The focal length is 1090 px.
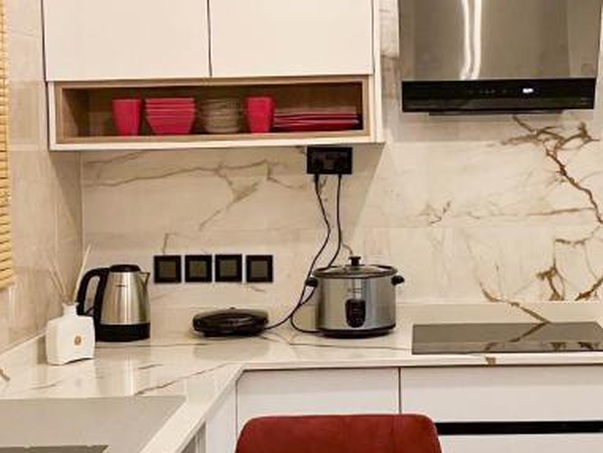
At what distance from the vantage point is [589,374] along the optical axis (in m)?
2.88

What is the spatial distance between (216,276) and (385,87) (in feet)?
2.63

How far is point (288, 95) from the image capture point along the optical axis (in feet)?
11.3

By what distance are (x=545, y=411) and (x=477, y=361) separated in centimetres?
23

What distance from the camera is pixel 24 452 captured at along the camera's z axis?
2.26 meters

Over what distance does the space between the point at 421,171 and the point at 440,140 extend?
0.12m

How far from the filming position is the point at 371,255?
3.47m

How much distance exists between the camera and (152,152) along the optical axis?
11.6 feet

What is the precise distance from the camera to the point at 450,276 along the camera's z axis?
135 inches

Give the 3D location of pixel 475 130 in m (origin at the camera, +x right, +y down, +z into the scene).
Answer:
(0.55, -0.30, 3.39)

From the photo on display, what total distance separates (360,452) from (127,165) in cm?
184

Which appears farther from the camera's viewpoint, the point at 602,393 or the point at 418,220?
the point at 418,220

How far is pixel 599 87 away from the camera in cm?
333

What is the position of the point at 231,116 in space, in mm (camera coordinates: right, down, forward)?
(-202, -325, 3251)

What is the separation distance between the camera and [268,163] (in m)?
3.49

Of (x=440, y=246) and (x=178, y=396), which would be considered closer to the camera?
(x=178, y=396)

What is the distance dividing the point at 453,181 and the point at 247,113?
690 millimetres

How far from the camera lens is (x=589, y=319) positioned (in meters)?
3.38

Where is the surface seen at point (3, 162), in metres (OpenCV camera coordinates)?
(-0.75, -0.17, 2.88)

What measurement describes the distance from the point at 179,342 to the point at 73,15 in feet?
3.29

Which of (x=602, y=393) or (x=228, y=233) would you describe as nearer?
(x=602, y=393)
